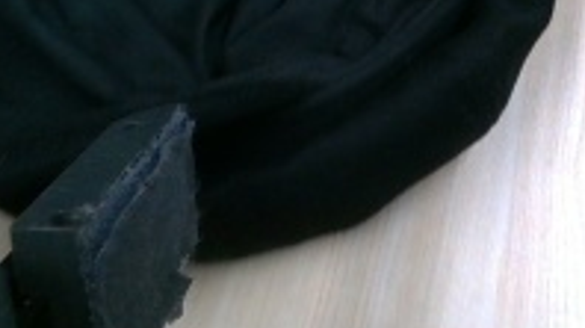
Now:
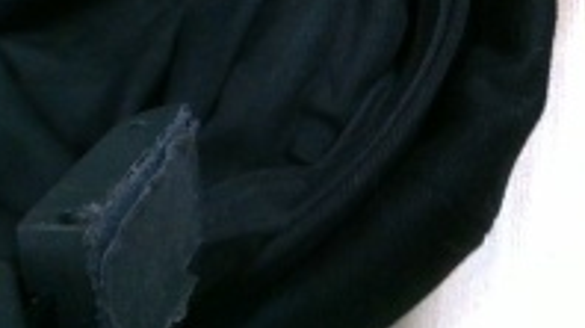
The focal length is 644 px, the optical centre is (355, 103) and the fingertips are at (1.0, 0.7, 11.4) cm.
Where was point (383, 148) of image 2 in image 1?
[416, 32]
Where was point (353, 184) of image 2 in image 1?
[390, 55]
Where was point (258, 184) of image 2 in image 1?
[312, 60]
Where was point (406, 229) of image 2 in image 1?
[431, 93]
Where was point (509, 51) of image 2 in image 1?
out of view
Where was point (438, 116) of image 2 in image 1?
[463, 18]
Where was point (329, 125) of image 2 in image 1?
[371, 32]
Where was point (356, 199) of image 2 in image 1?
[391, 68]
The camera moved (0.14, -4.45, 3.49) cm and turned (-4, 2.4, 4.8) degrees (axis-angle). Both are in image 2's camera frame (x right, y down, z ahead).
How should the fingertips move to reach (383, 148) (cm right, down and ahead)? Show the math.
Same point in image 1: (416, 32)
Lens distortion: small
With the camera's turn undone = (416, 32) rotated by (4, -2.4, -4.8) degrees = (381, -17)
Disparity in y = -17 - 148 = -165 px
Pixels from centre = -17 - 103 = -120 px
Depth = (focal length · move down - pixels from centre · move ahead) / disparity = (644 · (-4.45) - (-120) · 3.49) / (-165) = (-2865.8 - (-418.8)) / (-165) = -2447 / (-165) = 14.8 cm
Right of the camera = (x - centre x) · depth / focal length = (383 - 355) · 14.8 / 644 = 0.6 cm
Down from the camera = (y - centre y) · depth / focal length = (148 - 103) · 14.8 / 644 = 1.0 cm
Offset = (right, down, depth) - fingertips = (0.6, 1.0, 14.8) - (1.0, 0.7, 11.4) = (-0.4, 0.3, 3.4) cm
Between the fingers? no
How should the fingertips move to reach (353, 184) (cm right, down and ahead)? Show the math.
Same point in image 1: (390, 55)
Lens distortion: small
With the camera's turn undone = (390, 55) rotated by (4, -2.4, -4.8) degrees = (357, 8)
Disparity in y = 8 - 184 = -176 px
Pixels from centre = 8 - 103 = -95 px
Depth = (focal length · move down - pixels from centre · move ahead) / disparity = (644 · (-4.45) - (-95) · 3.49) / (-176) = (-2865.8 - (-331.55)) / (-176) = -2534.25 / (-176) = 14.4 cm
Right of the camera = (x - centre x) · depth / focal length = (353 - 355) · 14.4 / 644 = 0.0 cm
Down from the camera = (y - centre y) · depth / focal length = (184 - 103) · 14.4 / 644 = 1.8 cm
Offset = (right, down, depth) - fingertips = (0.0, 1.8, 14.4) - (1.0, 0.7, 11.4) = (-1.0, 1.1, 3.0) cm
Between the fingers? no
